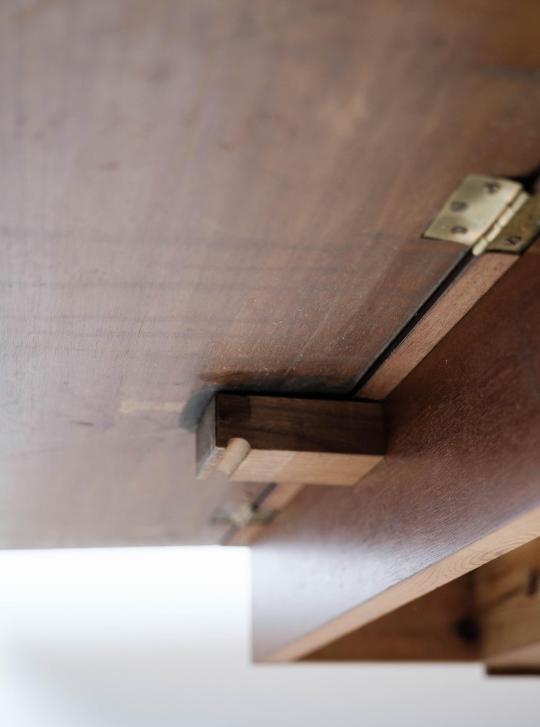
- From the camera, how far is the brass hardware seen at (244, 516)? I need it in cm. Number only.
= 97.0
